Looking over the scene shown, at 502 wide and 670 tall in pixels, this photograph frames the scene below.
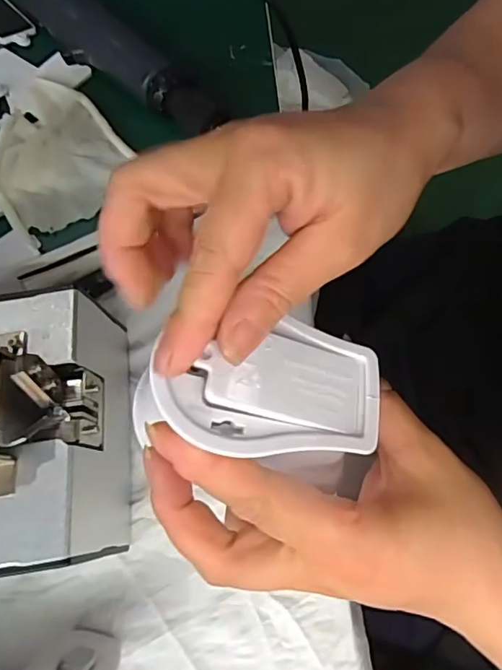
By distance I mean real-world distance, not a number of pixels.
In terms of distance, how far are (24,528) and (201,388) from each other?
0.160 metres

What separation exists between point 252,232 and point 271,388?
0.198 feet

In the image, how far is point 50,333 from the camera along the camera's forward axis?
35.0 cm

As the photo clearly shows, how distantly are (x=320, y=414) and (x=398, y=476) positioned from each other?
4.3 cm

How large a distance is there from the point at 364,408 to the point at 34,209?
28.9cm

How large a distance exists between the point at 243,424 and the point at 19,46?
40.8 centimetres

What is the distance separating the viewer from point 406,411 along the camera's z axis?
0.224 meters

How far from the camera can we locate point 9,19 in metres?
0.437

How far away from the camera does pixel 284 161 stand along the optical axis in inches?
6.66

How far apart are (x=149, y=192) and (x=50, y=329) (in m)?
0.194

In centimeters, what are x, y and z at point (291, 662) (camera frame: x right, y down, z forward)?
(2.3, 16.5, 28.6)

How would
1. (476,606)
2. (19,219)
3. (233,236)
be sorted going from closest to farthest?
(233,236), (476,606), (19,219)

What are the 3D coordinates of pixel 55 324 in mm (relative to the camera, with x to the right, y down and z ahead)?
(-124, -9, 349)

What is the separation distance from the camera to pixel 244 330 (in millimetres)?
188

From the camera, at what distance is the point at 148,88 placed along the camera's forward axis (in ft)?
1.197

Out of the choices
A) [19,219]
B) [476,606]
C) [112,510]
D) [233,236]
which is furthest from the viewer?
[19,219]

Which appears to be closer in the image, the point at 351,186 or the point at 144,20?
the point at 351,186

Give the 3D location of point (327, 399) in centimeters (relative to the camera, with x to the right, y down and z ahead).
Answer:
(3.1, 2.5, 20.4)

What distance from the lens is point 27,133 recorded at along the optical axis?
395 mm

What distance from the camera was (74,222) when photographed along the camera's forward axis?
1.239 ft

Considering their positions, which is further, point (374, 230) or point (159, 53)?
point (159, 53)

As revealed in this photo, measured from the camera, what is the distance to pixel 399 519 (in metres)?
0.196

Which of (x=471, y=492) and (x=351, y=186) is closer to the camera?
(x=351, y=186)
